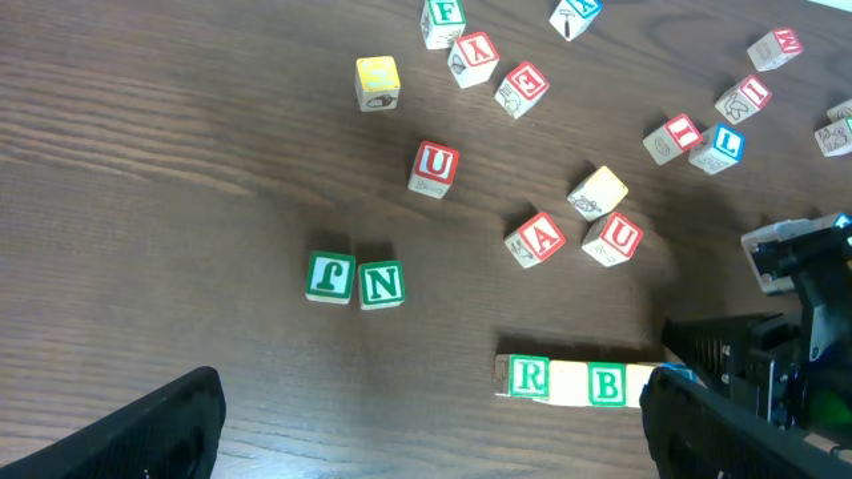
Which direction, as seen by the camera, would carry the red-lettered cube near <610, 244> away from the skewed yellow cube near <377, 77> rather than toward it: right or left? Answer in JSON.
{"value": "right"}

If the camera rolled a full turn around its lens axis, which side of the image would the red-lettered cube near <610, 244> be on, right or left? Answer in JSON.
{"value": "right"}

